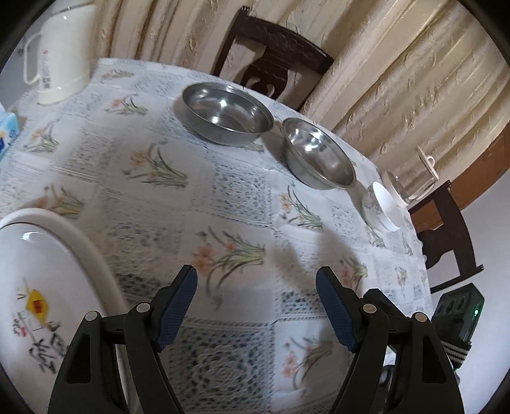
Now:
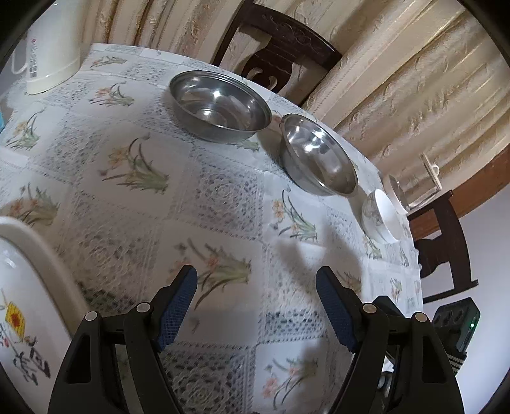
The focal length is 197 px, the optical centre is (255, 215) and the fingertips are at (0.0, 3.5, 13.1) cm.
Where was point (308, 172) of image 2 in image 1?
[310, 168]
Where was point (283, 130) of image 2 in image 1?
[285, 132]
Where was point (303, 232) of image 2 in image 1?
[309, 221]
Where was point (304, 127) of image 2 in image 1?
[303, 129]
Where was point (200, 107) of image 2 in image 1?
[210, 115]
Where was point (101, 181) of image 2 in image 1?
[126, 180]
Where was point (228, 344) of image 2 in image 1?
[248, 322]
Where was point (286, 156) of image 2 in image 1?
[289, 155]
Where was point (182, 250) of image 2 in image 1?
[203, 236]
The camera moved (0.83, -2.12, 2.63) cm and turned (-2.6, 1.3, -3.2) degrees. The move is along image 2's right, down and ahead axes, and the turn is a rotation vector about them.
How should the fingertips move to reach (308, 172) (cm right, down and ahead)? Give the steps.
Same point in image 1: (310, 168)
Lens distortion: too large to triangulate
Estimated depth ~ 23.9 cm
Right of the camera ~ 6.7 cm
Down from the camera ~ -5.5 cm
From the fingertips = (right, down, depth) - fingertips = (6.7, -5.5, 23.9) - (0.0, 3.5, 13.1) = (6.7, -9.0, 10.8) cm
If I closed now, would that point be between the fingertips? no
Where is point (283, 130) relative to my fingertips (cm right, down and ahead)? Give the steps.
Same point in image 1: (285, 132)
Lens distortion: small
With the camera's turn undone = (285, 132) rotated by (2.6, -1.3, 3.2) degrees = (286, 123)
Parallax in y = 123 - 130 = -7 px, too small to triangulate
Estimated depth ~ 24.7 cm
Right of the camera ~ 3.8 cm
Down from the camera ~ -11.6 cm
From the fingertips = (right, down, depth) - fingertips = (3.8, -11.6, 24.7) - (0.0, 3.5, 13.1) = (3.8, -15.1, 11.6) cm
If I closed now, would that point be between the fingertips? no
